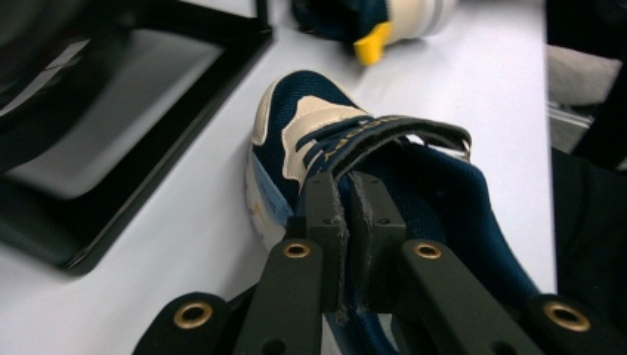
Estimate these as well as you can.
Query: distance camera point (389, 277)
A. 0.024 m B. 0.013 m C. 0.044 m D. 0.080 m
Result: D
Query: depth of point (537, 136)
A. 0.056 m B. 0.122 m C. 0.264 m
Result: C
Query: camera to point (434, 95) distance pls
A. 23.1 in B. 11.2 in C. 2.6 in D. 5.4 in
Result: B
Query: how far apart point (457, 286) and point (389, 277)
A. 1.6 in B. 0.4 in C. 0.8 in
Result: C
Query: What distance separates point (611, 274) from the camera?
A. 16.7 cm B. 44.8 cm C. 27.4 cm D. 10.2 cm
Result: C
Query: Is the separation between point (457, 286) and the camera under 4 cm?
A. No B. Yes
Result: A
